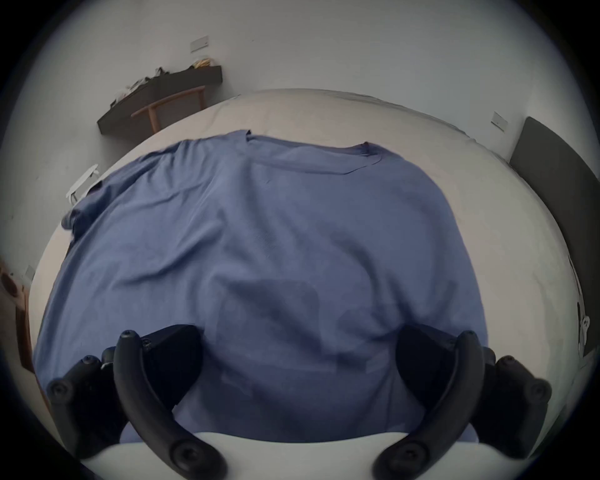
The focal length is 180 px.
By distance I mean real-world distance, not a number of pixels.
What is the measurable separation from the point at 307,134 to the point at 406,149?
165 mm

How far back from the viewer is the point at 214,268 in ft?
0.465

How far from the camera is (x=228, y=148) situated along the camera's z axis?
204 mm

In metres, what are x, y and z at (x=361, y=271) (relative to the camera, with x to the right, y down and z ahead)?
(0.051, 0.026, 0.141)

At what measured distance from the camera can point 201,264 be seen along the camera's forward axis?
5.62 inches

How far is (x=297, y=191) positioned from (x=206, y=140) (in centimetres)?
18.7

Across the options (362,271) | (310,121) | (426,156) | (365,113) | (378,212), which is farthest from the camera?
(365,113)

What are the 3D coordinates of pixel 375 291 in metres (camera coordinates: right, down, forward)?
(0.061, 0.041, 0.132)

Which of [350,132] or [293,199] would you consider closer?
[293,199]

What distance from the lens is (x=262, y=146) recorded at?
0.201 metres

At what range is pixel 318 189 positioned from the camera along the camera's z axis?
0.635 ft

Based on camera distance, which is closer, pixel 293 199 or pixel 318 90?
pixel 293 199

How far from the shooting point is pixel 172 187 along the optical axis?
0.597 ft

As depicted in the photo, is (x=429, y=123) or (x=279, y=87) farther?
(x=279, y=87)

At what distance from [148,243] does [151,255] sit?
0.050ft

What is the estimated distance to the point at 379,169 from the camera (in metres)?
0.210

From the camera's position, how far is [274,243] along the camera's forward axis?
157mm

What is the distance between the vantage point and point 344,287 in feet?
0.446

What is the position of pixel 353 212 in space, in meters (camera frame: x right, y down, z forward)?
(0.055, -0.029, 0.174)

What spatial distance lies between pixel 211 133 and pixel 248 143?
139mm

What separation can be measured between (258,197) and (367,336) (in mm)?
173

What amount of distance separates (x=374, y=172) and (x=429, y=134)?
1.185 ft

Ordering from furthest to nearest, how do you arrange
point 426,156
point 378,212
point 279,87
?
point 279,87 > point 426,156 > point 378,212
